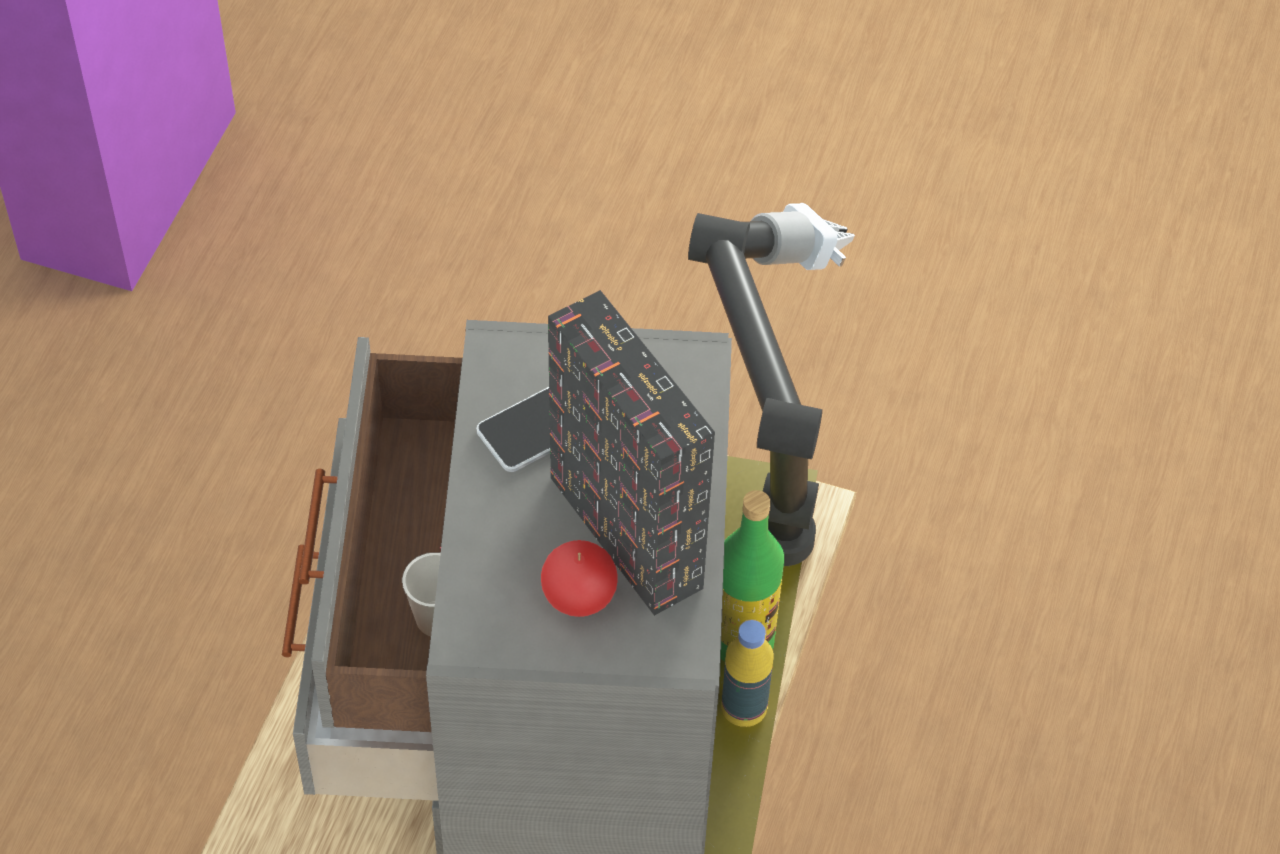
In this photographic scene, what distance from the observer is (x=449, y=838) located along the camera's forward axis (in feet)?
9.216

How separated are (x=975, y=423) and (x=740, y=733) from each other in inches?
56.15

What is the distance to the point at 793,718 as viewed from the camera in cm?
399.3

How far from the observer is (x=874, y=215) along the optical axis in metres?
4.590

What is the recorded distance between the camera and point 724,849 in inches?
115.64

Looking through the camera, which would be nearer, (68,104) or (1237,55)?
(68,104)

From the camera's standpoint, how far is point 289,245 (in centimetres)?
452.5

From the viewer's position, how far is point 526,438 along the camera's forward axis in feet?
8.786

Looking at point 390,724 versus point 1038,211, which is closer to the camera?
point 390,724

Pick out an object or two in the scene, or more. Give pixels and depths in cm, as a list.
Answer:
- bottle [751,573]: 291.7 cm

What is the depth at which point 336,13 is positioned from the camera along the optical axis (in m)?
4.856

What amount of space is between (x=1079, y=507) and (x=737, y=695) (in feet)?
4.627

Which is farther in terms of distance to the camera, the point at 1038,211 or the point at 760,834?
the point at 1038,211

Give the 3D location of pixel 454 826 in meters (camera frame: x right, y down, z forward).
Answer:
(-0.201, 0.434, 2.785)

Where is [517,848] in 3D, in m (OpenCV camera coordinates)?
(-0.135, 0.464, 2.821)

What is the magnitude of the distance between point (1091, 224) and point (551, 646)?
230.7 cm

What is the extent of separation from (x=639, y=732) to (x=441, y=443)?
456mm

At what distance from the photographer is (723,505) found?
2.644 metres
